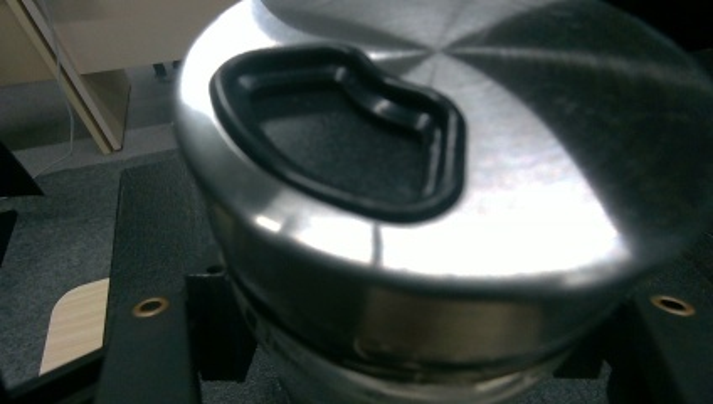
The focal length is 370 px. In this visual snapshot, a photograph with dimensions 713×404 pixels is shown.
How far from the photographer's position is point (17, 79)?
1160mm

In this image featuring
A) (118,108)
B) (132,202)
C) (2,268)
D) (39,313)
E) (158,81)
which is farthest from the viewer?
(158,81)

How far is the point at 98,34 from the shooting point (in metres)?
1.199

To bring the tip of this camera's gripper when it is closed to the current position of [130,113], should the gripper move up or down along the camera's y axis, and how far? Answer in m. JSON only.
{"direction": "up", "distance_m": 0.411}

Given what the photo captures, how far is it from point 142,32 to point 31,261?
0.805 m

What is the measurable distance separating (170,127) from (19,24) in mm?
583

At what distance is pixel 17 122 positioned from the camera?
160.4cm

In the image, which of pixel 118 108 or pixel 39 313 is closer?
pixel 39 313

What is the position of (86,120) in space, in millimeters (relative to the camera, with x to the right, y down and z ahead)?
(-1010, -307, 1354)

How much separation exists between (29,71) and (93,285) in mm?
1214

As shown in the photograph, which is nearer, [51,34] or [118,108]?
[51,34]

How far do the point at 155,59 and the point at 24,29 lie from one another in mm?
342

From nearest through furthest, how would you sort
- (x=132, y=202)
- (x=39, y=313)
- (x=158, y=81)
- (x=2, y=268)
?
(x=132, y=202), (x=39, y=313), (x=2, y=268), (x=158, y=81)

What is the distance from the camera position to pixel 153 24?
1.198 meters

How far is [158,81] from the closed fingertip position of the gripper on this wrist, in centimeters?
209.4

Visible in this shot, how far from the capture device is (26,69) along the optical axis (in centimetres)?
115.3

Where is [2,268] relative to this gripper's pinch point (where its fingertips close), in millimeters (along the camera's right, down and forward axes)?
(-1074, 191, 978)

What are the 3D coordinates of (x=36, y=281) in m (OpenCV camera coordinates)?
(-0.939, 0.233, 1.061)

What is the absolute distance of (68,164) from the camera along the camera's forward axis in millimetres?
1424

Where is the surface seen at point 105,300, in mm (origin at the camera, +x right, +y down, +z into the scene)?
(-255, 100, 368)

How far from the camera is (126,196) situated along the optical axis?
0.584 ft

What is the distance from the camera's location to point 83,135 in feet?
5.056

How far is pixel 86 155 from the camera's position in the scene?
57.23 inches

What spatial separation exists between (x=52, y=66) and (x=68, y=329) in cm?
125.8

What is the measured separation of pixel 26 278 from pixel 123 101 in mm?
908
